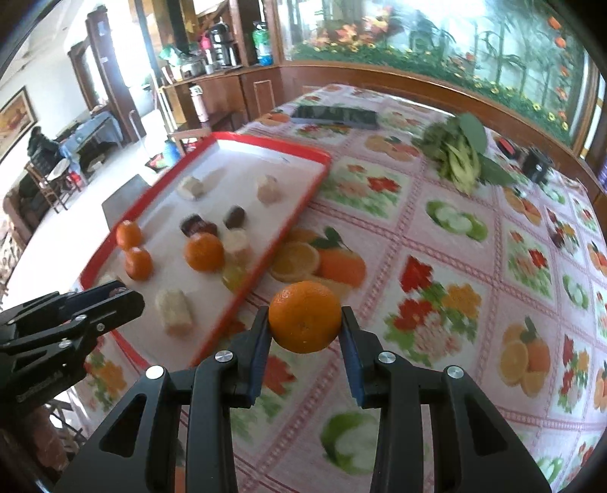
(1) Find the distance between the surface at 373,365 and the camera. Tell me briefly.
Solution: Its depth is about 74 mm.
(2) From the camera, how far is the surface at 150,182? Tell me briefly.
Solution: Roughly 1735 mm from the viewpoint.
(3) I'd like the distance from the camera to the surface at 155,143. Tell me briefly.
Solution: 2236 mm from the camera.
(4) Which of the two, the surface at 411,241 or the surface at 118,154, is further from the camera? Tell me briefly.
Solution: The surface at 118,154.
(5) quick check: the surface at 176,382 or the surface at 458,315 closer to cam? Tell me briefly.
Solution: The surface at 176,382 is closer.
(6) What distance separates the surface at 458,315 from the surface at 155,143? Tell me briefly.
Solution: Around 3160 mm.
